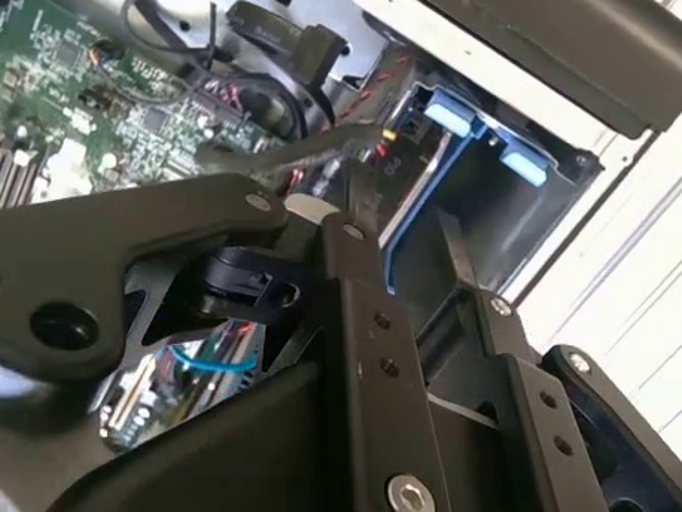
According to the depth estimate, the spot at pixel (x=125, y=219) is 0.090 m from the camera.
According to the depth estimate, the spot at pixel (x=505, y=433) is 0.090 m from the camera.
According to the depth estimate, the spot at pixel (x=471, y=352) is 0.114 m from the camera.
